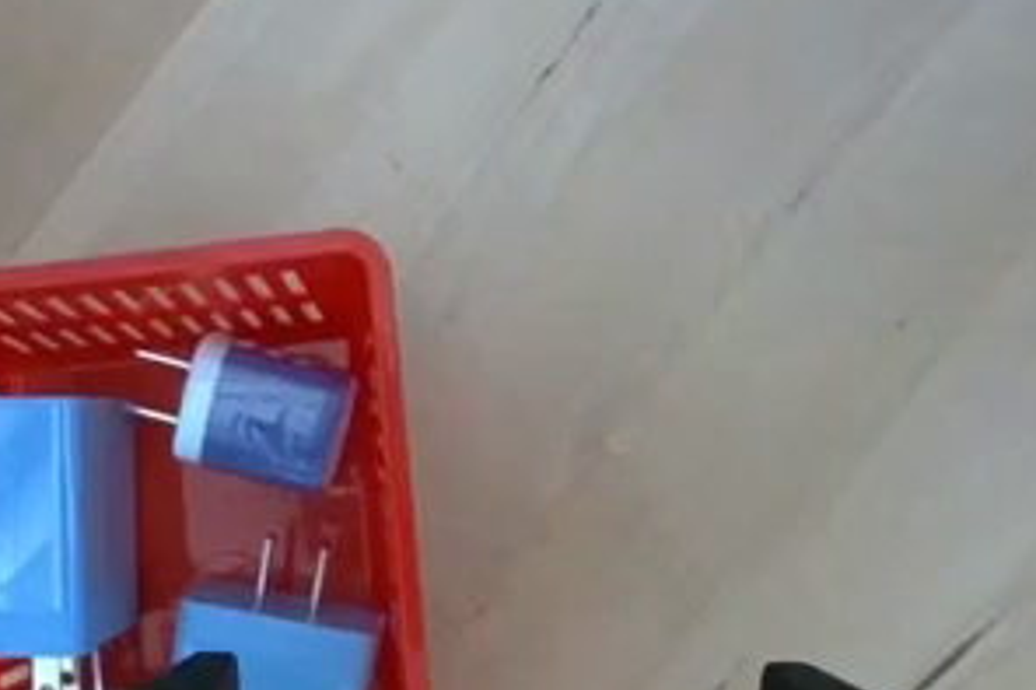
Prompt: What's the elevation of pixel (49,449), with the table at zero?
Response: Approximately 5.0 cm

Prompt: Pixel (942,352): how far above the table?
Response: Approximately 0.0 cm

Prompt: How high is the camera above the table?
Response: Approximately 27.6 cm

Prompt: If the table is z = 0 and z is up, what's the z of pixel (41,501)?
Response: Approximately 5.1 cm

